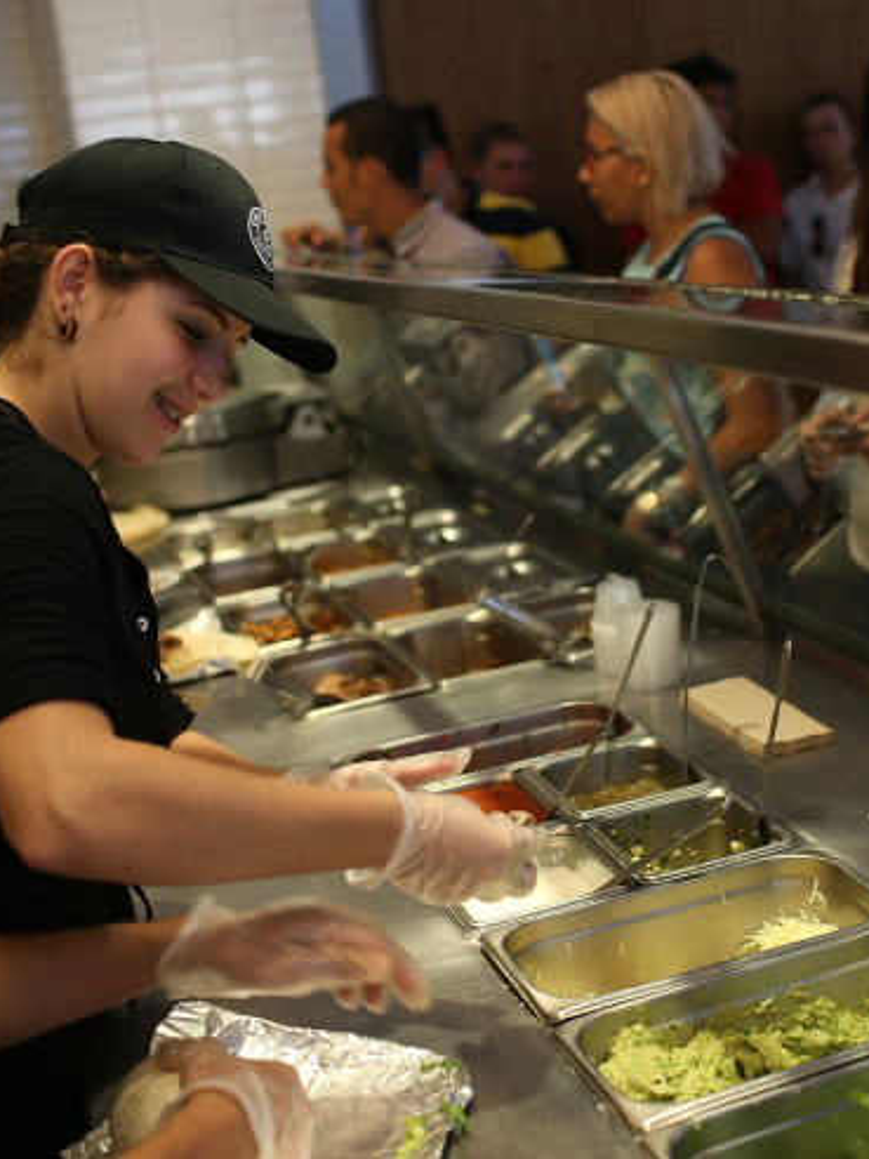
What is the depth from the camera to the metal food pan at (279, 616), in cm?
352.7
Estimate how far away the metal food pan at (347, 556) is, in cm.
394.7
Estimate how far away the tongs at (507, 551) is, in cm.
361.7
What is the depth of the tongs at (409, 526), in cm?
382.0
